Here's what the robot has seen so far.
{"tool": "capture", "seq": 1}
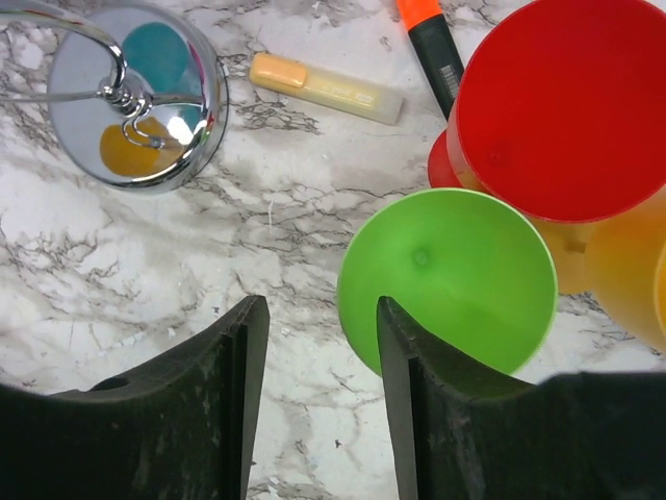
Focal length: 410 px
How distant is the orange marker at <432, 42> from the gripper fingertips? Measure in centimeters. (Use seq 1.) My estimate: 23.3 centimeters.
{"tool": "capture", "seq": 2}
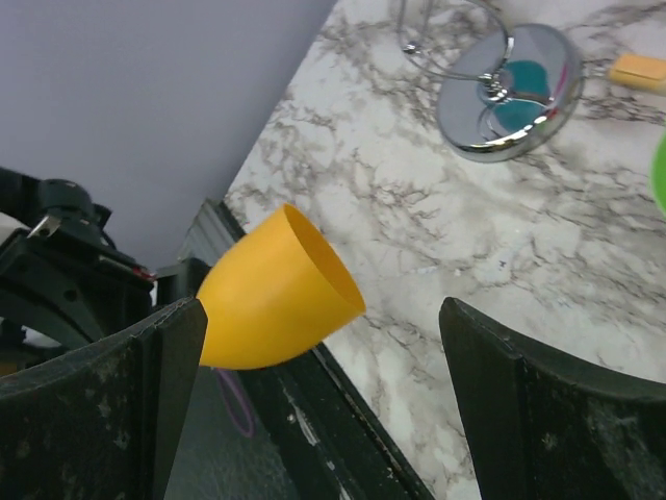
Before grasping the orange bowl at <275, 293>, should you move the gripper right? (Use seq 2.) No
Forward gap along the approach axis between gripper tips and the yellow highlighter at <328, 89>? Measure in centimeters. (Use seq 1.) 20.8 centimeters ahead.
